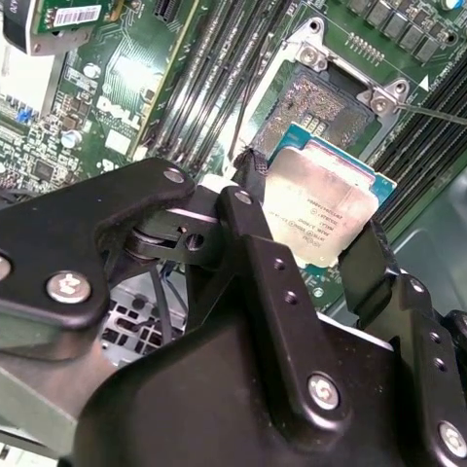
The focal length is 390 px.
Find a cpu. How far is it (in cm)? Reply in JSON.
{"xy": [319, 205], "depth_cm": 14.6}
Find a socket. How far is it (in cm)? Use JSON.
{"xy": [319, 97], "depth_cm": 21.2}
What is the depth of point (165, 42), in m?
0.20
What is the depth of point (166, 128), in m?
0.23
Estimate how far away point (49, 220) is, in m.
0.07
